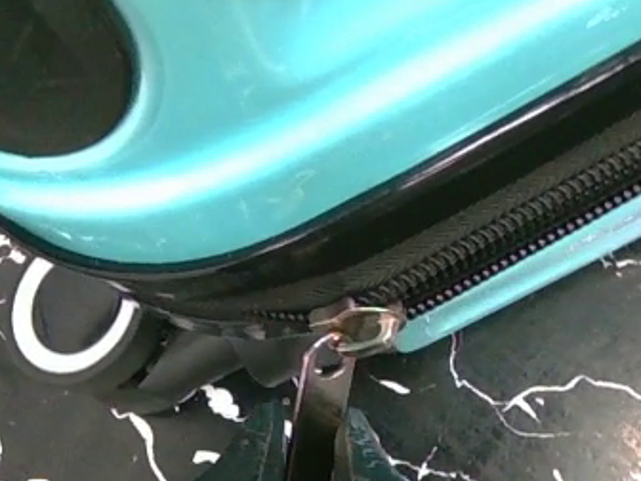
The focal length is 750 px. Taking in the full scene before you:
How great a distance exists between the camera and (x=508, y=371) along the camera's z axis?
23.4cm

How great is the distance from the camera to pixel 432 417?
23.5 centimetres

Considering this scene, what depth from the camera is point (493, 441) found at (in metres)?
0.228

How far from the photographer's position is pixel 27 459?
26.9cm

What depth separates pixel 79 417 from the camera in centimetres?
26.9

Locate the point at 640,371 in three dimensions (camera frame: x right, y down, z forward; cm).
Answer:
(9.7, 4.0, 22.3)

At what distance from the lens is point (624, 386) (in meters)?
0.223

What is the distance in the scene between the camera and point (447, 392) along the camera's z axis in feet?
0.776

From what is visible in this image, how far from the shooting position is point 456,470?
8.97 inches

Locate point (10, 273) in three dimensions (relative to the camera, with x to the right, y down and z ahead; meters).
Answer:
(-0.124, 0.014, 0.297)

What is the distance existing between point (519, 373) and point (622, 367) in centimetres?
3.1
